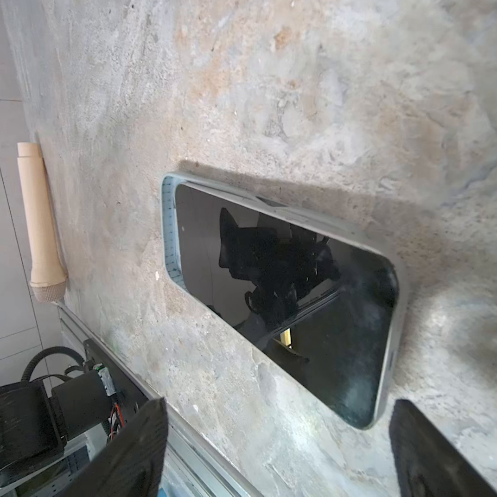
Answer farther or closer: relative to the camera, which way must the phone located at (277, 301) move to reach the case located at (169, 229)?
=> Farther.
The phone located at (277, 301) is where the case located at (169, 229) has to end up. Which way does it move, left or right?
=> Right.
